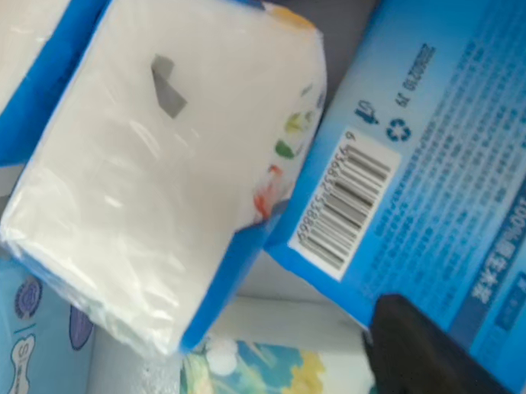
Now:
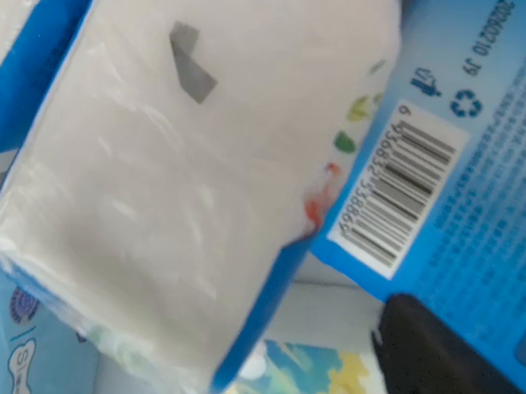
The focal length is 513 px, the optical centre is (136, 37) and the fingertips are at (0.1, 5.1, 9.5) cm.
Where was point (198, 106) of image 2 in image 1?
[172, 120]
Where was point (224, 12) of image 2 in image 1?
[192, 48]
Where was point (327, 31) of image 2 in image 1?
[270, 63]
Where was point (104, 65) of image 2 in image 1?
[99, 89]
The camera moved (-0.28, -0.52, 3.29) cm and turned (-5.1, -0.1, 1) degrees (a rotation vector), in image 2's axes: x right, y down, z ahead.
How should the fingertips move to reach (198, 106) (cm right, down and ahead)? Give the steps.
Same point in image 1: (172, 120)
Lens distortion: small
Without the rotation = (172, 120) rotated by (5.1, 0.1, -1) degrees = (174, 73)
Shift in y = 73 − 106 = -33 px
Pixels from centre = 73 − 37 = 36 px
Depth = (focal length × move down − pixels from centre × move ahead) / shift = (513 × (-0.52) − 36 × 3.29) / (-33) = (-266.76 − 118.44) / (-33) = -385.2 / (-33) = 11.7 cm
Right of the camera = (x − centre x) × depth / focal length = (198 − 136) × 11.7 / 513 = 1.4 cm
Down from the camera = (y − centre y) × depth / focal length = (106 − 37) × 11.7 / 513 = 1.6 cm
From the fingertips = (right, down, depth) − fingertips = (1.4, 1.6, 11.7) − (0.1, 5.1, 9.5) = (1.3, -3.5, 2.2) cm
Would closing now pinch that exact spot? no
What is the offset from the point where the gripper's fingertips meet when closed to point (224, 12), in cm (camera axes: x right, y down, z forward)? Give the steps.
Same point in image 1: (192, 48)
Lens distortion: small
Without the rotation = (192, 48) rotated by (5.1, 0.1, -1) degrees = (193, 1)
Shift in x = 193 − 224 = -31 px
Pixels from centre = 193 − 136 = 57 px
Depth = (focal length × move right − pixels from centre × move ahead) / shift = (513 × (-0.28) − 57 × 3.29) / (-31) = (-143.64 − 187.53) / (-31) = -331.17 / (-31) = 10.7 cm
Right of the camera = (x − centre x) × depth / focal length = (224 − 136) × 10.7 / 513 = 1.8 cm
Down from the camera = (y − centre y) × depth / focal length = (12 − 37) × 10.7 / 513 = -0.5 cm
From the fingertips = (right, down, depth) − fingertips = (1.8, -0.5, 10.7) − (0.1, 5.1, 9.5) = (1.7, -5.6, 1.2) cm
Would closing now pinch that exact spot? no
